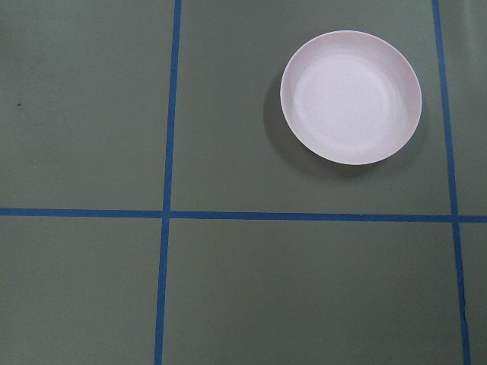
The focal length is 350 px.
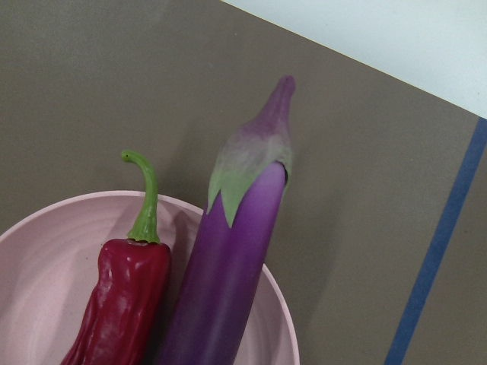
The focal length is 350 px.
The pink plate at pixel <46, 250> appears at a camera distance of 215 millimeters.
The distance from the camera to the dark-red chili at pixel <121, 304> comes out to 178 millimeters.
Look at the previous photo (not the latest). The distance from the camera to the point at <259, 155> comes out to 502 millimeters.
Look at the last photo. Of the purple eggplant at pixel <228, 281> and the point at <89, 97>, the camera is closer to the purple eggplant at pixel <228, 281>.
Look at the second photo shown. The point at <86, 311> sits 184 millimeters from the camera.
